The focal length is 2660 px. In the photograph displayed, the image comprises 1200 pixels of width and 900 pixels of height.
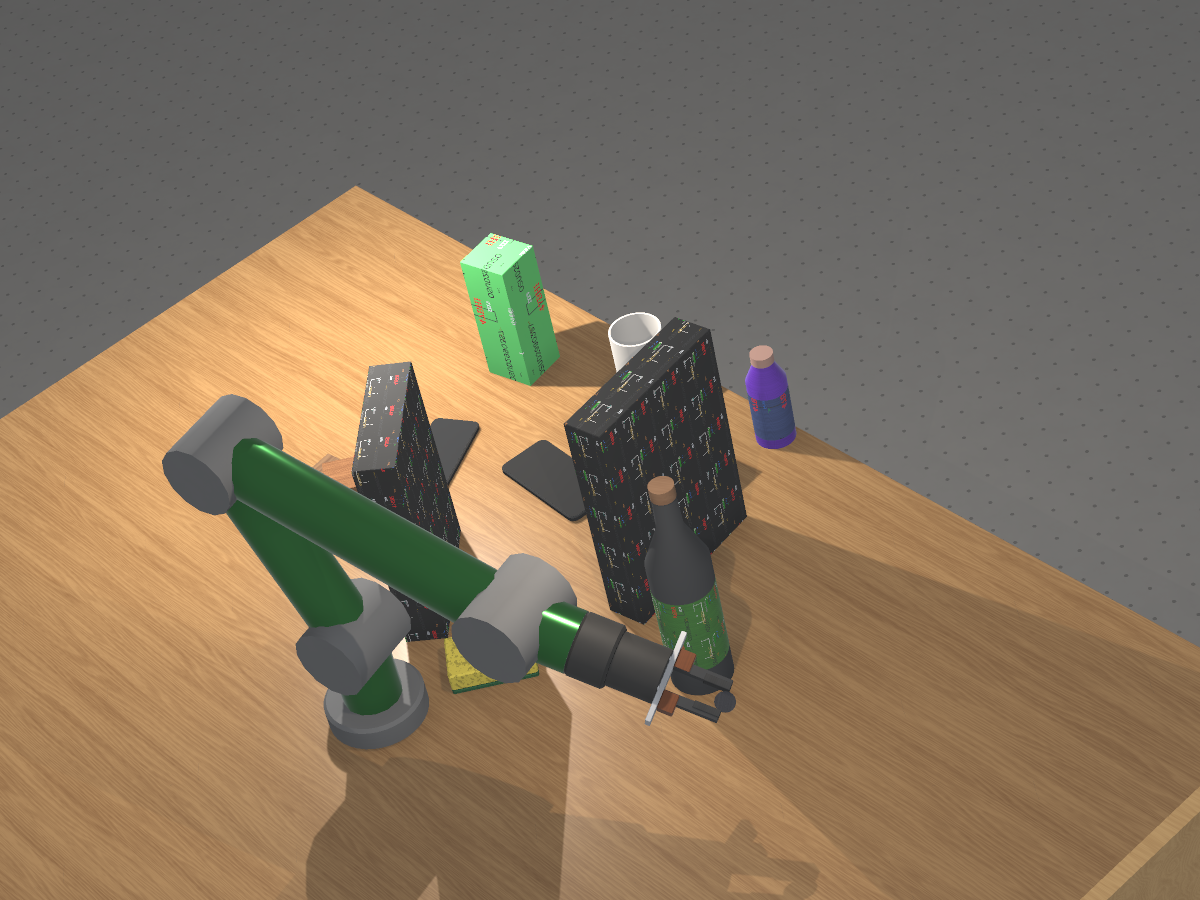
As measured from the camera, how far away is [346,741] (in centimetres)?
314.5

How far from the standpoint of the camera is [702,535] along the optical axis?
325.8 centimetres

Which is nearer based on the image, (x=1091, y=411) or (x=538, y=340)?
(x=538, y=340)

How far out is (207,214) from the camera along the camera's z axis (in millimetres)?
5152

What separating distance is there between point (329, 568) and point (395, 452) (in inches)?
6.32

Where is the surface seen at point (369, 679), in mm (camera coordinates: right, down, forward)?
(-269, 267, 3101)

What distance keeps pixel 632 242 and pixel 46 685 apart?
71.46 inches

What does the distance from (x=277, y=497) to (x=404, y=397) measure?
30.7 cm

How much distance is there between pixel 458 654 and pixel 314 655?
200 millimetres

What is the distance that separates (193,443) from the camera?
294.3cm

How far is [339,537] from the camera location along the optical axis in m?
2.871

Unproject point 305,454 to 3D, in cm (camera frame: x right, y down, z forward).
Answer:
(-39.6, 0.6, 357.5)

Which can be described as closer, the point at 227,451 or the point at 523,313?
the point at 227,451

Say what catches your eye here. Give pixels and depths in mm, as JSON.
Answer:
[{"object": "box", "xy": [404, 471], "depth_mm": 3121}]

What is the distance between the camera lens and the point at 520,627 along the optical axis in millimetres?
2749

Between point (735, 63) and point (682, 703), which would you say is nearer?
point (682, 703)

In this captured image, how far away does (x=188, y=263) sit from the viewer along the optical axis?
504.0 centimetres

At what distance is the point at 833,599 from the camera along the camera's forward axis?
3.192 meters
